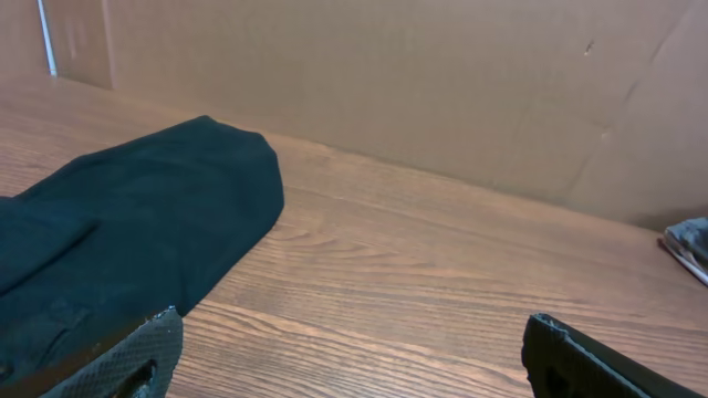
Query: Compute the depth of the surface at [611, 322] in camera coordinates. Answer in a sentence.
Result: The distance from the camera to the surface at [611, 322] comes out to 39 centimetres.
Query: Which is at a greater distance from the camera, the brown cardboard wall at [444, 100] or the surface at [72, 241]? Use a full sentence. Not visible? Then just say "not visible".
Result: Of the brown cardboard wall at [444, 100] and the surface at [72, 241], the one sitting further away is the brown cardboard wall at [444, 100].
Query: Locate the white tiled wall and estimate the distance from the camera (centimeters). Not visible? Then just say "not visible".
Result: not visible
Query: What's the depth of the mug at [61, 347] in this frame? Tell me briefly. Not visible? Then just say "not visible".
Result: not visible
Query: Now determine: the surface at [144, 301] or the surface at [353, 244], which is farther from the camera? Use a full sentence.
Result: Ranking the surface at [144, 301] and the surface at [353, 244] by depth, the farther comes out as the surface at [353, 244].
